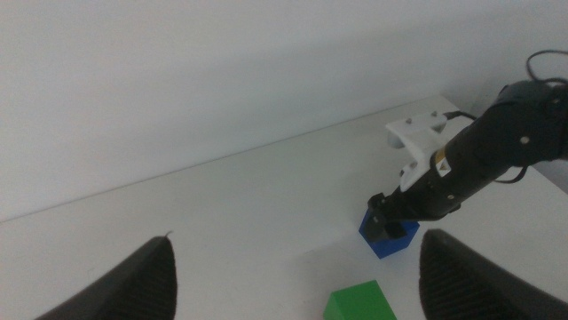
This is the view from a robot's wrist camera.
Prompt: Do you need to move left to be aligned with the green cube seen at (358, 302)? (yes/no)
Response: no

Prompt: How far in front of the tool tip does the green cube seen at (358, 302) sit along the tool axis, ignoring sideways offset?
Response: 220mm

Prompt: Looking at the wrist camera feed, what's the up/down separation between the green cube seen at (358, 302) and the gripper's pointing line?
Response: down: 200mm

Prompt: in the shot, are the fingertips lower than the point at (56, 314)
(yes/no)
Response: no

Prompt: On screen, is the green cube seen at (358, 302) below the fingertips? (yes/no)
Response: yes

